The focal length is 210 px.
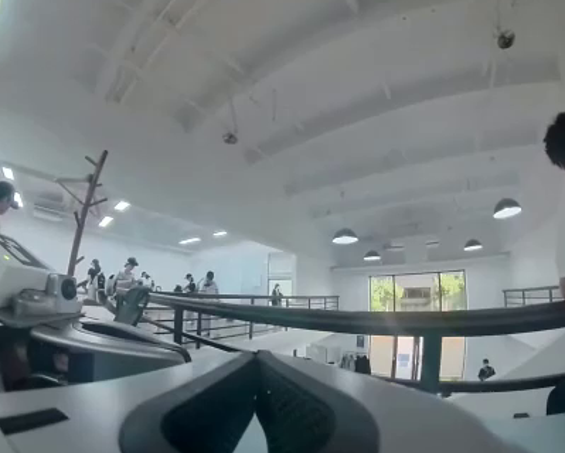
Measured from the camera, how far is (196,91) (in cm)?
263.6

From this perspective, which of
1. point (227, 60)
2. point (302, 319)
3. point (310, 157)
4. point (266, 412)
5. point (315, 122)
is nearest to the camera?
point (266, 412)

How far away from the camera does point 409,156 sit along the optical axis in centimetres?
384.0

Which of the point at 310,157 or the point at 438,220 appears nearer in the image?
the point at 310,157

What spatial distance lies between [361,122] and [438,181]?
245.6cm

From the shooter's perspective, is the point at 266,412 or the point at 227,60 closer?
the point at 266,412

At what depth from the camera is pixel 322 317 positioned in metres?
0.749

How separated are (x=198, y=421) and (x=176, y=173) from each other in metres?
3.946

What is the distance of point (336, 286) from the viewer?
6302mm

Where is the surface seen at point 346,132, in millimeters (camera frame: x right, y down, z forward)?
(1113, -1630, 3546)

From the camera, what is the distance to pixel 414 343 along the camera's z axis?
5.369m

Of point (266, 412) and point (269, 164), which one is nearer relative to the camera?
point (266, 412)

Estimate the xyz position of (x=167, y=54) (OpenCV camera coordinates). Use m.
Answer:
(-1.322, -2.140, 2.014)

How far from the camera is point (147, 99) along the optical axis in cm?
252.1

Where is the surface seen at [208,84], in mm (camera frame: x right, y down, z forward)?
(-960, -1980, 2564)

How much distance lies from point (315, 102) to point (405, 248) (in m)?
4.811

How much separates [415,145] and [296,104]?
2.334 metres

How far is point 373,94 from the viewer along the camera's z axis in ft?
9.310

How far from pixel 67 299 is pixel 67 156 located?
143.59 inches

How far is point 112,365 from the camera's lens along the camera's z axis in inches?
3.19

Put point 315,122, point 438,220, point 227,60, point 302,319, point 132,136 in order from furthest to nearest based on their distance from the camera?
point 438,220 > point 315,122 > point 132,136 > point 227,60 > point 302,319

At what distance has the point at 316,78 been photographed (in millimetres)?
2632

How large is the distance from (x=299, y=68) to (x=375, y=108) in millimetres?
1327
